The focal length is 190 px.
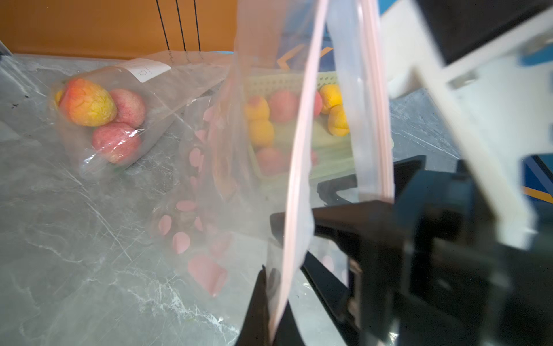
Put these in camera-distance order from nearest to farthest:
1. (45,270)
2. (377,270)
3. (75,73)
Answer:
(377,270) < (45,270) < (75,73)

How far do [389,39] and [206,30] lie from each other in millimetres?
499

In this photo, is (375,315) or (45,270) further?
(45,270)

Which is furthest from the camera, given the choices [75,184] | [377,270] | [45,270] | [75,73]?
[75,73]

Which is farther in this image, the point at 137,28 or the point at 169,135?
the point at 137,28

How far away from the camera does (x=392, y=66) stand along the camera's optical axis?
7.6 centimetres

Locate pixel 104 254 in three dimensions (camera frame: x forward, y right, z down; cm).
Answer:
(28.8, -24.8, 11.8)

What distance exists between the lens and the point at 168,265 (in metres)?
0.299

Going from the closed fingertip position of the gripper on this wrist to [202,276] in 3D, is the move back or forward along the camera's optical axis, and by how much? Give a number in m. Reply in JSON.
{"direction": "forward", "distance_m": 0.206}

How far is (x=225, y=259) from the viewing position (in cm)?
31.7

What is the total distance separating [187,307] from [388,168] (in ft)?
1.057

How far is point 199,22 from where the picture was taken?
438 millimetres

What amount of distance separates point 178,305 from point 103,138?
26.4cm

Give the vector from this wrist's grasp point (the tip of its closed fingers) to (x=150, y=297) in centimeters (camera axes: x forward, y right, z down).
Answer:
(18.3, -17.2, 12.1)

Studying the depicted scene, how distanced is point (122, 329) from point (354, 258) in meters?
0.338

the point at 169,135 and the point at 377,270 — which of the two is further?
the point at 169,135

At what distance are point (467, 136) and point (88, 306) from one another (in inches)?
16.19

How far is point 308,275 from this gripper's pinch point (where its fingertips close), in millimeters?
28

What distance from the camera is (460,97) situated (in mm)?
67

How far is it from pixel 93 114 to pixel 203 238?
0.238 meters

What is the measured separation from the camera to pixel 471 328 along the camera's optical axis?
0.174 ft

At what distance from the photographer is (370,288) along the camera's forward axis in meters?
0.069

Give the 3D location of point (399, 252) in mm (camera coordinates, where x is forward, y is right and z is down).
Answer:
(61, 41, 25)

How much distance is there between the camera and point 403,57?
73 mm

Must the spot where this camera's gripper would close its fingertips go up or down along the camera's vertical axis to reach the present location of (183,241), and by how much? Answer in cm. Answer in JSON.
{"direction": "down", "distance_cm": 5.9}

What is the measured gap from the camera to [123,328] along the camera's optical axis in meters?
0.259

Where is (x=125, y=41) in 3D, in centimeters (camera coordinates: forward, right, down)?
(44.3, -33.2, -27.5)
